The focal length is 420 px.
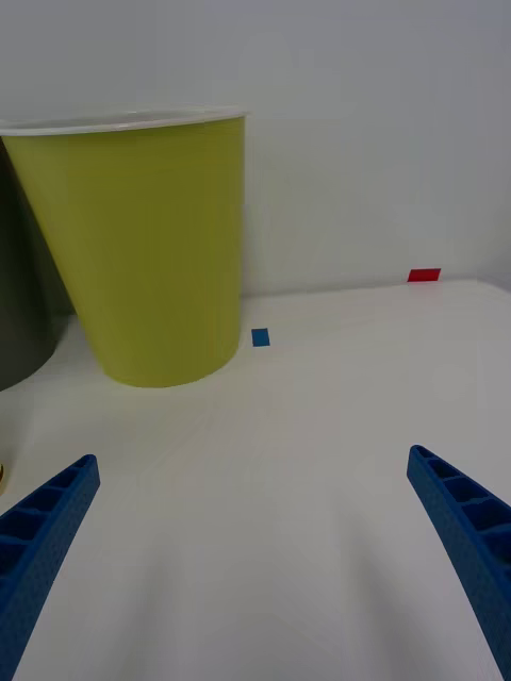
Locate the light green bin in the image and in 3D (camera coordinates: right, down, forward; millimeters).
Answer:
(148, 245), at (-82, -74, 323)

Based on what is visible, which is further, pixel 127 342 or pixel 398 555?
pixel 127 342

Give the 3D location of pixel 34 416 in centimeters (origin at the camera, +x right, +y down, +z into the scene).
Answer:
(-20.1, 6.9, 38.0)

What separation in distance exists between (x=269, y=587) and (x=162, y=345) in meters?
0.218

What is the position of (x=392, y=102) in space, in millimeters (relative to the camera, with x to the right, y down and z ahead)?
(152, -264, 456)

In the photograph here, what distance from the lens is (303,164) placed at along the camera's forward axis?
1.580ft

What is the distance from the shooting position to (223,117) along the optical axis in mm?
300

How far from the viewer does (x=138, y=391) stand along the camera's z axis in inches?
15.94

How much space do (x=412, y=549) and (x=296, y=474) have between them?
9.2 centimetres

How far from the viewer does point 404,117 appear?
46.6 cm

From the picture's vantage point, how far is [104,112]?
429 millimetres

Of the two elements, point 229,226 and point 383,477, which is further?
point 229,226

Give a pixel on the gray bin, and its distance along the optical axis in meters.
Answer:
(20, 309), 0.404 meters

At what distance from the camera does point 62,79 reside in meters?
0.408

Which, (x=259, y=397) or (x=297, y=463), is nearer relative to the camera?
(x=297, y=463)

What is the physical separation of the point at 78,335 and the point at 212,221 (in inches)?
10.08

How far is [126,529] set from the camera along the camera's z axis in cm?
27.9

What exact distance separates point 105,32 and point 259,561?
1.555ft

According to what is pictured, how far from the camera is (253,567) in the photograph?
0.830 ft
